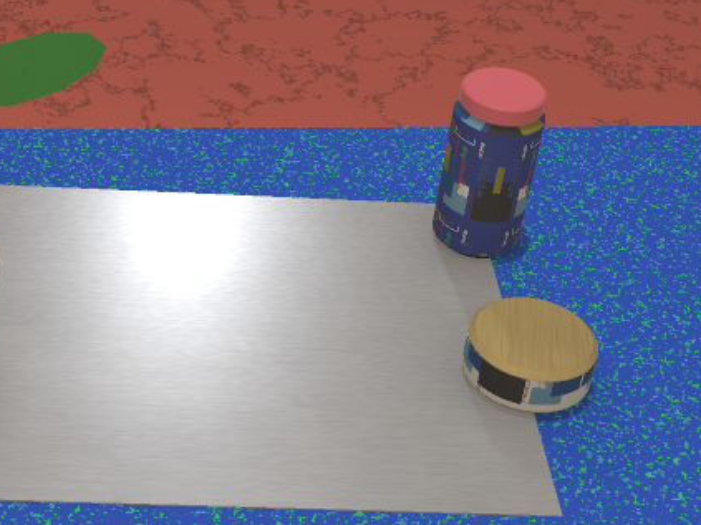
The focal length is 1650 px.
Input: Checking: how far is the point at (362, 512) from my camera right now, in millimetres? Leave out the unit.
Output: 986
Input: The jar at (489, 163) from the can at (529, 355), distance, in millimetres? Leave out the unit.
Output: 155
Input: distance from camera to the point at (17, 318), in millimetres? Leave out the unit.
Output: 1088
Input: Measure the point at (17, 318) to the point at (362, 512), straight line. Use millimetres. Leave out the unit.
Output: 274
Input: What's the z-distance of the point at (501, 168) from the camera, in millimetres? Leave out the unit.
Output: 1155
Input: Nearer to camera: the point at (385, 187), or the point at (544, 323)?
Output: point at (544, 323)
